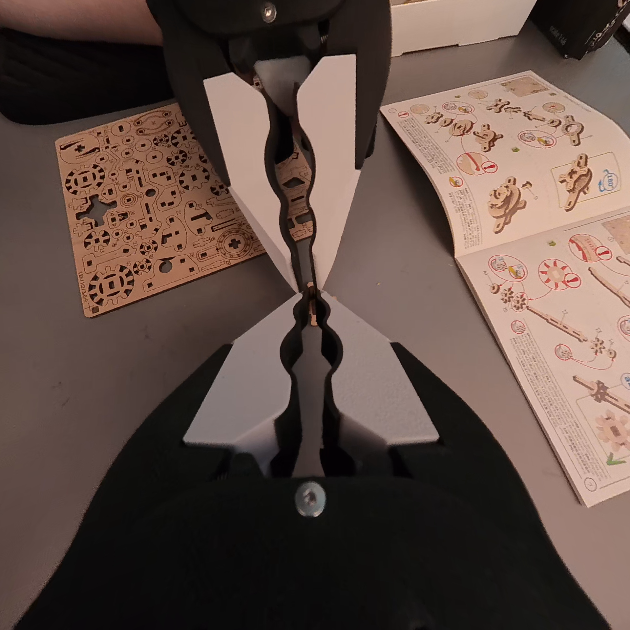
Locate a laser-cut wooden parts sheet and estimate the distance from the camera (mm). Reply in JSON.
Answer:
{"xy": [153, 218], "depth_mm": 194}

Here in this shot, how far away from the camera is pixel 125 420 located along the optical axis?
0.157 meters

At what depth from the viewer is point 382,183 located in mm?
202

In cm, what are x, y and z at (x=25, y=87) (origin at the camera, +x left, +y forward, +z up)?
(23.3, 21.2, 18.3)

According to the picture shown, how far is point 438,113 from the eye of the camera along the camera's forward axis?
212mm

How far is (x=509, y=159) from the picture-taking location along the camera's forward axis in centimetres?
18.4

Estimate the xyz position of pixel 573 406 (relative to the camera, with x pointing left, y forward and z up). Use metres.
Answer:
(-0.150, 0.154, -0.053)

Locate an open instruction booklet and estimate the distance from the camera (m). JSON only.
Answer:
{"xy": [528, 238], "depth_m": 0.183}

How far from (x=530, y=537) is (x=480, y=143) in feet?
0.767

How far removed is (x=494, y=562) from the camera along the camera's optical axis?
0.043 meters

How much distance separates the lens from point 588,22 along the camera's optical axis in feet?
0.692

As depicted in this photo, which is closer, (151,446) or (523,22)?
(151,446)

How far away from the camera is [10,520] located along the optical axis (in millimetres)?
143

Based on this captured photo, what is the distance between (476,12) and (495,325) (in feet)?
0.868

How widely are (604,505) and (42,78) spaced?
18.89 inches

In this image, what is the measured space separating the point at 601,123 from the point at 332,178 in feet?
0.727

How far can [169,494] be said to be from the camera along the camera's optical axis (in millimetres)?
54

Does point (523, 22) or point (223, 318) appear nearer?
point (223, 318)

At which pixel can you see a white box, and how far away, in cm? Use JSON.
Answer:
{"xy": [460, 24], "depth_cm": 22.6}

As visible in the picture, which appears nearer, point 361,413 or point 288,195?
point 361,413
